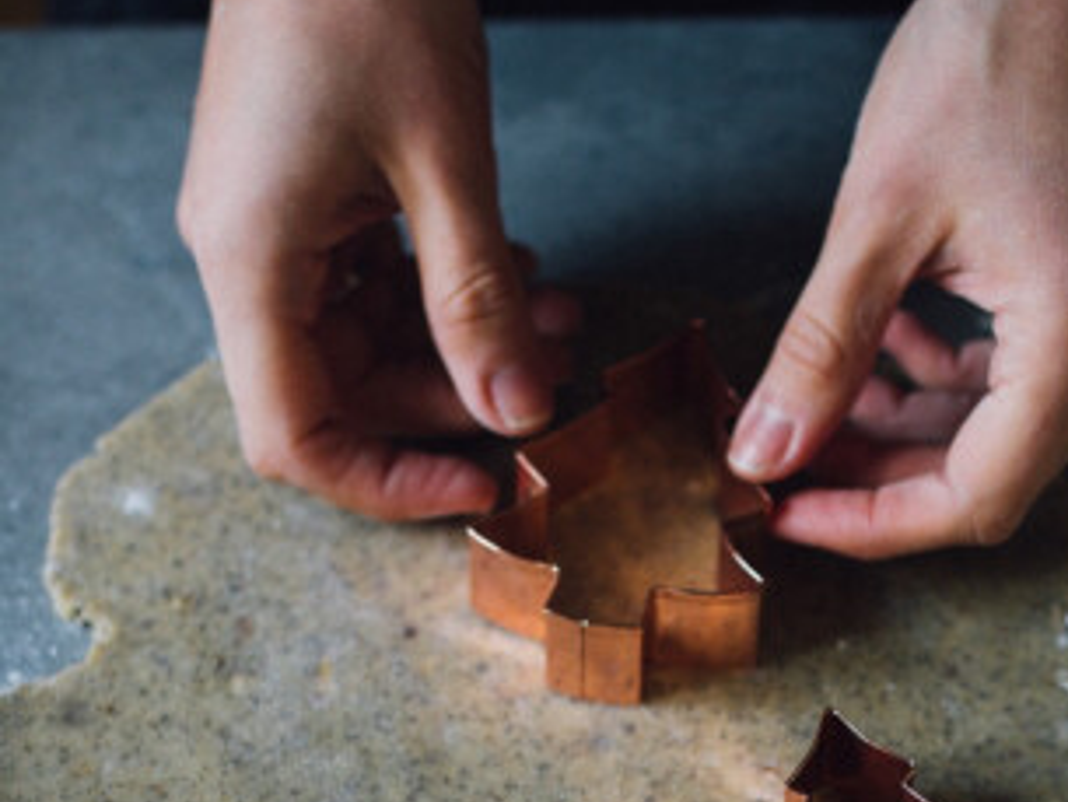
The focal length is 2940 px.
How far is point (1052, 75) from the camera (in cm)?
59.3
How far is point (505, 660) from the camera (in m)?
0.612
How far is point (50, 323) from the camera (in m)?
0.679
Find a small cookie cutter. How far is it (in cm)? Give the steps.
Location: (632, 534)
Edges: (579, 695), (698, 323)
Size in the image = sqrt((698 - 579)**2 + (695 - 323)**2) = 391 px
Actual size ~ 8.3 cm
Depth = focal length * actual size / size in the image = 2940 * 8.3 / 391 = 62.4 cm
